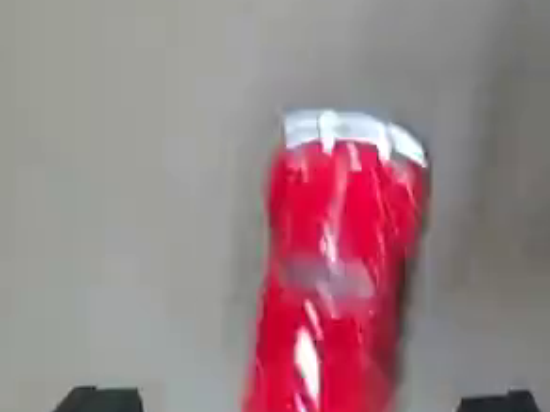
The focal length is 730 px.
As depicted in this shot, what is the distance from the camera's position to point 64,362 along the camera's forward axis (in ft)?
0.844

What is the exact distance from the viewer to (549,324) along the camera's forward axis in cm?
21.0

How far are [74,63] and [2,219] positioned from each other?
0.059m

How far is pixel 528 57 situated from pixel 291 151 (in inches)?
2.90

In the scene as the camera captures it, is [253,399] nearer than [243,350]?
Yes

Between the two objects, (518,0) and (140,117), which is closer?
(518,0)

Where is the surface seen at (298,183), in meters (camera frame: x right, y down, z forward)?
(0.007, -0.006, 0.202)

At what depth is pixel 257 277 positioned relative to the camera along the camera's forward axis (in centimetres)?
23.4

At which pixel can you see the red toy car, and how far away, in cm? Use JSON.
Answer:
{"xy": [332, 294], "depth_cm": 20.0}

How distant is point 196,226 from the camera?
23.7 centimetres

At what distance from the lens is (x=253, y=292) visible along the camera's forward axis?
235mm

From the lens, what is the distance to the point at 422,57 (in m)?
0.210

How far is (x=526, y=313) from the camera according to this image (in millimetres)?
212

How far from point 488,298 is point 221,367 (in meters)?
0.089

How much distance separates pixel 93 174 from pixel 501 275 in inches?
5.29

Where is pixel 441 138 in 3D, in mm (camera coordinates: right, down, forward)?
(50, -20, 212)

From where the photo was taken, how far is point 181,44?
231 mm
